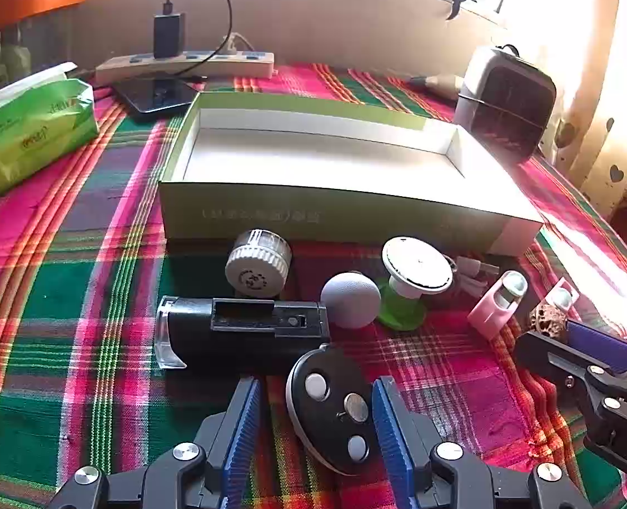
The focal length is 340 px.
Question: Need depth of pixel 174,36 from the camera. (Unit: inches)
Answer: 14.7 in.

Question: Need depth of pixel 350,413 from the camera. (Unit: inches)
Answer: 4.1 in.

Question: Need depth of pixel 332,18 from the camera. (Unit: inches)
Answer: 20.1 in.

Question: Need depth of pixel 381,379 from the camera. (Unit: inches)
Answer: 4.2 in.

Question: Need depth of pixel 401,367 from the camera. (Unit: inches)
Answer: 5.5 in.

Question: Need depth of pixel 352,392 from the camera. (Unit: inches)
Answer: 4.4 in.

